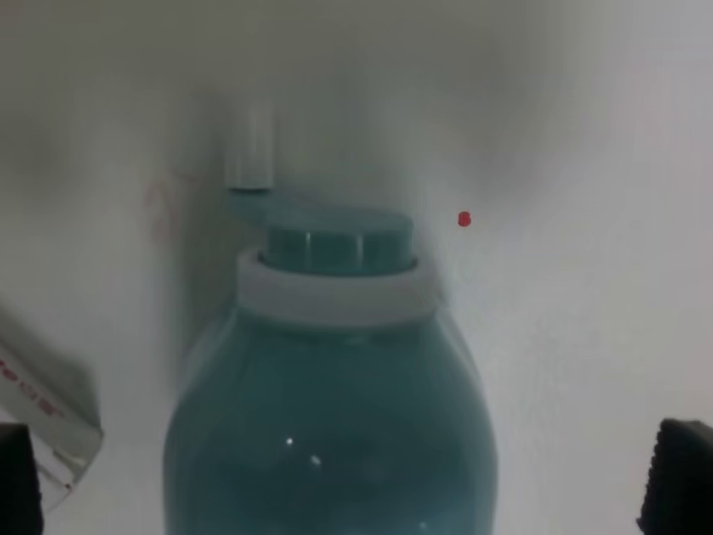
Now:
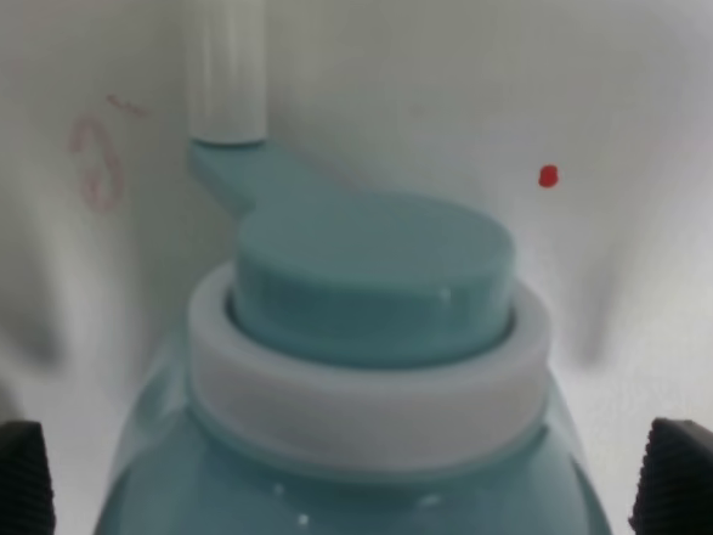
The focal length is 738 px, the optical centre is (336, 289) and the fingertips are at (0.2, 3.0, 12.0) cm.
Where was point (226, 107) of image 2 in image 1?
[250, 168]
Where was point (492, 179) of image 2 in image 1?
[427, 220]
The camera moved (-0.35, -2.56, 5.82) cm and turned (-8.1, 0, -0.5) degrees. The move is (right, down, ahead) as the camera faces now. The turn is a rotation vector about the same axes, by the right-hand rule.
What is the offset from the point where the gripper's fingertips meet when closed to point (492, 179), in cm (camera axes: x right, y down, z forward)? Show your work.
In image 1: (427, 220)
Lens distortion: small
Corrected for the turn = (427, 220) rotated by (8.1, 0, 0.5) degrees = (430, 113)
Parallax in y = 113 − 179 = -66 px
Pixels from centre = 113 − 289 = -176 px
Depth = (focal length × move down − pixels from centre × move ahead) ÷ parallax = (738 × (-2.56) − (-176) × 5.82) ÷ (-66) = (-1889.28 − (-1024.32)) ÷ (-66) = -864.96 ÷ (-66) = 13.1 cm
Right of the camera = (x − centre x) × depth ÷ focal length = (492 − 336) × 13.1 ÷ 738 = 2.8 cm
Down from the camera = (y − centre y) × depth ÷ focal length = (179 − 289) × 13.1 ÷ 738 = -2.0 cm
Offset = (right, down, depth) − fingertips = (2.8, -2.0, 13.1) − (0.2, 3.0, 12.0) = (2.6, -5.0, 1.1) cm
Between the fingers? no
